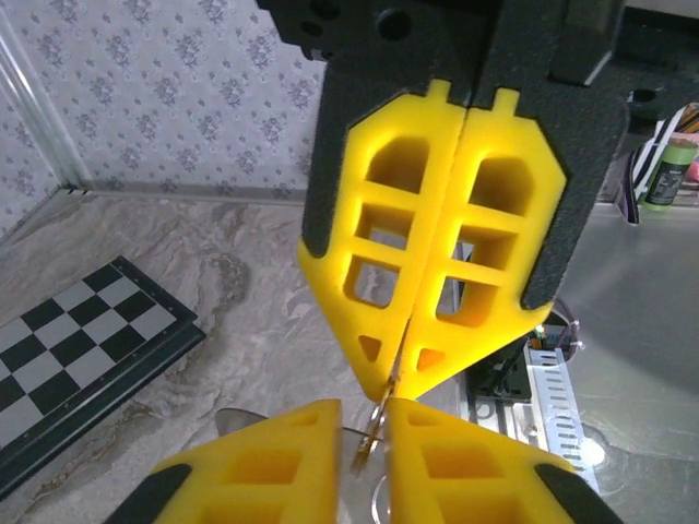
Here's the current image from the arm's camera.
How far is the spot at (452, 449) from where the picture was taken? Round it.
~7cm
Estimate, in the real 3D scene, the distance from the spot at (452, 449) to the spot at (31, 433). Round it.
~50cm
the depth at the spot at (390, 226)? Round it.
~9cm
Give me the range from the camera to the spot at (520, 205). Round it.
~8cm
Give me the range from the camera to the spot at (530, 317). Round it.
~8cm
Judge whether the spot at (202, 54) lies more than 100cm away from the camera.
no
